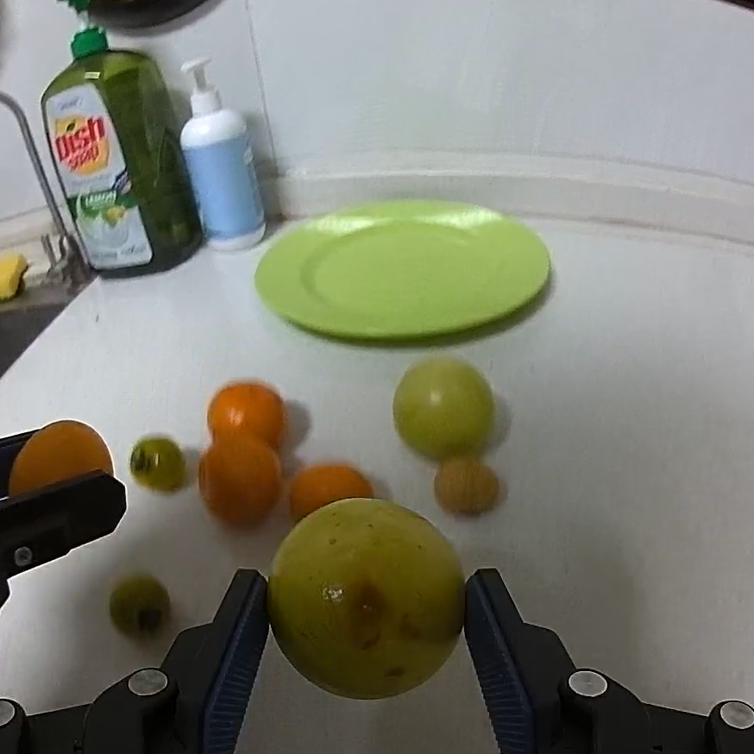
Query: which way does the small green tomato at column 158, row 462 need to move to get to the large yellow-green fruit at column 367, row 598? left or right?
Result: right
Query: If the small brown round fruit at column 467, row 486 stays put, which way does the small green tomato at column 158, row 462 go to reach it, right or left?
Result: right
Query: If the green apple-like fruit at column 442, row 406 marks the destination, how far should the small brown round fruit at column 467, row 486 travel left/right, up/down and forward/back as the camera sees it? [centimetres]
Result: 0.9 left, 3.5 up and 1.3 forward
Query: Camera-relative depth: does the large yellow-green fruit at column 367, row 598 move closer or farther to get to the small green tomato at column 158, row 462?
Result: farther
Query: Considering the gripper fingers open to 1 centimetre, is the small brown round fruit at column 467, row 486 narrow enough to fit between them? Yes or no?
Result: no
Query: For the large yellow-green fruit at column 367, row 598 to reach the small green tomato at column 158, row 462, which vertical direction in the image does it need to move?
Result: up
